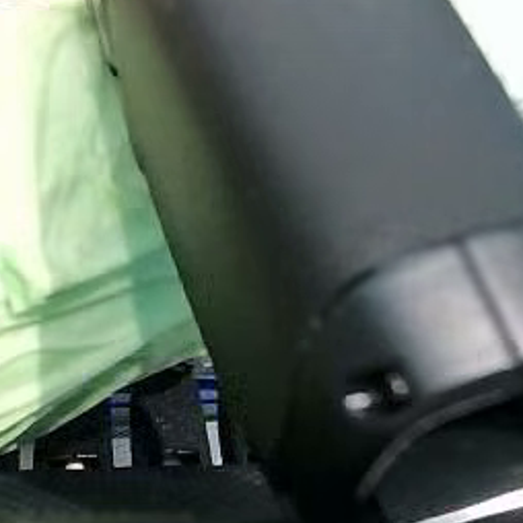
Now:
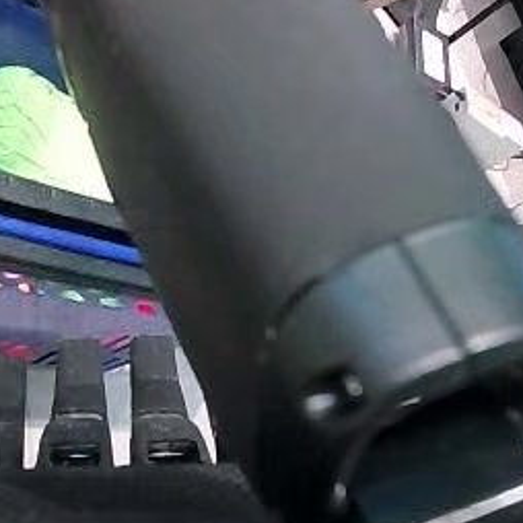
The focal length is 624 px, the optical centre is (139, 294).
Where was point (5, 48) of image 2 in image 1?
hidden
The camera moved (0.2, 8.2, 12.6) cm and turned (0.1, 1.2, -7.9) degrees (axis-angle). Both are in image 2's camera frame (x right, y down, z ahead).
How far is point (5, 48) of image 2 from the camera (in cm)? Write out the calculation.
Match in image 1: hidden, so can't triangulate
Estimated depth ~ 48.8 cm
